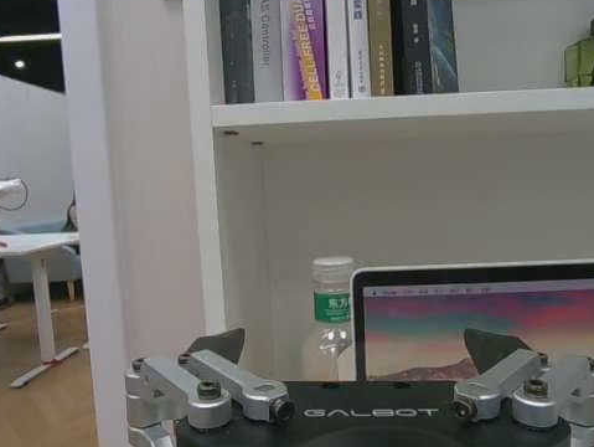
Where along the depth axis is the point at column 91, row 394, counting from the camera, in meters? About 2.546 m.
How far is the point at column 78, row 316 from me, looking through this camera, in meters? Around 4.106 m.
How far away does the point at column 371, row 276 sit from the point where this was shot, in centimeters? The camera is 33.3 cm from the point at column 371, row 276.
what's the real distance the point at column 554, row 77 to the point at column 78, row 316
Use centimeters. It comes to 419.8 cm.
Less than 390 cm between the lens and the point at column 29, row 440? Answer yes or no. Yes.
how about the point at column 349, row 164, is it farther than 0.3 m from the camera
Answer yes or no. Yes.
